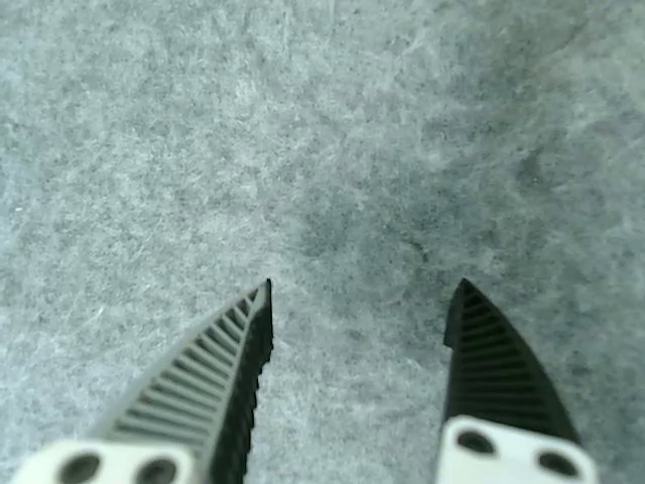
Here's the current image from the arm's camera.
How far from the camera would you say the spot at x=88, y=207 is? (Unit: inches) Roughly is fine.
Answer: About 5 inches
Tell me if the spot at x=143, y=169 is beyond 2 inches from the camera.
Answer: Yes
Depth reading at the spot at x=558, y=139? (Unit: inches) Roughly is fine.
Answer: About 5 inches
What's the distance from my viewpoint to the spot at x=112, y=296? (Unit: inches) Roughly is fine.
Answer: About 5 inches
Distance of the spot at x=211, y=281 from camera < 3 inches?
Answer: No
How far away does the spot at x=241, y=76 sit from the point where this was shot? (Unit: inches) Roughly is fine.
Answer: About 5 inches
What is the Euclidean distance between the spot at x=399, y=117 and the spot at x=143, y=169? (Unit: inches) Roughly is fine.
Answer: About 3 inches
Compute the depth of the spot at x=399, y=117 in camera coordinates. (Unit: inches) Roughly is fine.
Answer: About 5 inches
